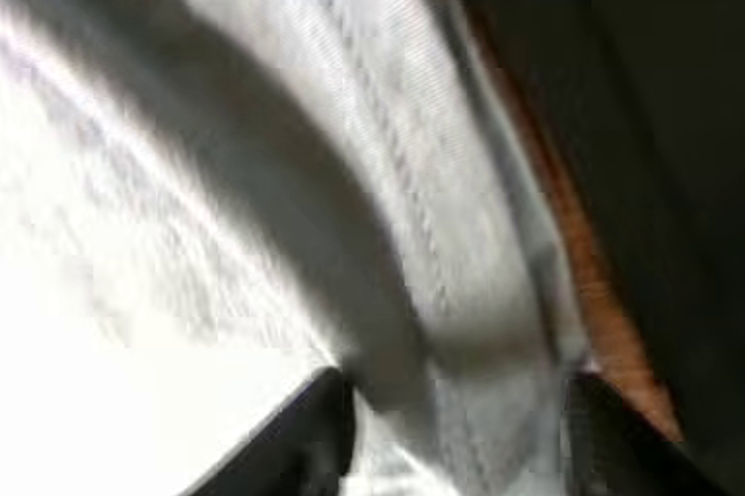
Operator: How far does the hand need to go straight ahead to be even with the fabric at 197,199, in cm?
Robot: About 2.0 cm.
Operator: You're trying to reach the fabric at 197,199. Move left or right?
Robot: Left.
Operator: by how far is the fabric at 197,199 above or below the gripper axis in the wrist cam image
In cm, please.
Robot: Up 2.3 cm.
